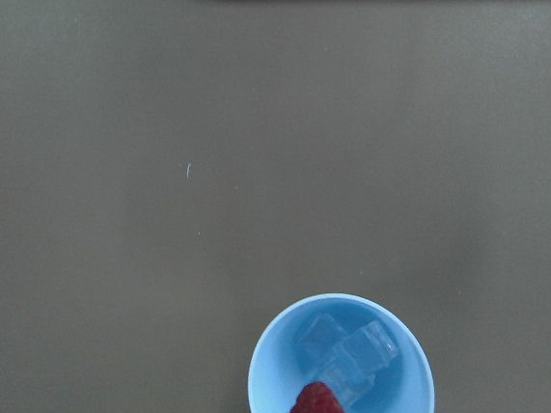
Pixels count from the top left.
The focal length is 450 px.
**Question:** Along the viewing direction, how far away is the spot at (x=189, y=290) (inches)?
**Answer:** 11.4in.

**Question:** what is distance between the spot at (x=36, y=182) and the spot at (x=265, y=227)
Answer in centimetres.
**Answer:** 17.4cm.

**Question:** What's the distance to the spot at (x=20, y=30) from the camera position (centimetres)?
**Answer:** 34.3cm.

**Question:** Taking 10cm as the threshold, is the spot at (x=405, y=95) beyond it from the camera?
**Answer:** Yes.

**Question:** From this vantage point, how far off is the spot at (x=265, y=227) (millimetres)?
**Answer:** 286mm.

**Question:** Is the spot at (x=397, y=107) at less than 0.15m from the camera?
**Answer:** No.

